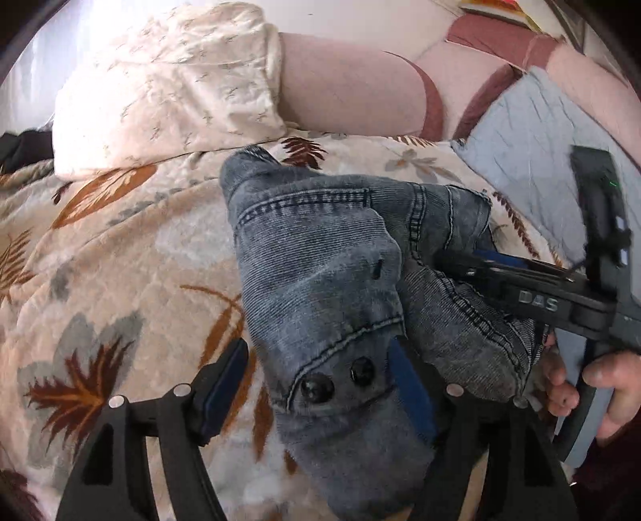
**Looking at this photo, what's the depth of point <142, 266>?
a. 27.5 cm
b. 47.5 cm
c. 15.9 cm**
c

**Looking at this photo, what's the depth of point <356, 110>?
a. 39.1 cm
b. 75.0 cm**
a

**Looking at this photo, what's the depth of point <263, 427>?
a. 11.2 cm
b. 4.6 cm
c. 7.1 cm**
a

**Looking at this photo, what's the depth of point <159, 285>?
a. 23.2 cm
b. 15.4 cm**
b

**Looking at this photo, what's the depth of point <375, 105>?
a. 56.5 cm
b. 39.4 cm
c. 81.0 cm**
b

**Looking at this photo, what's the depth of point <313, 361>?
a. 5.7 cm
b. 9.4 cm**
b

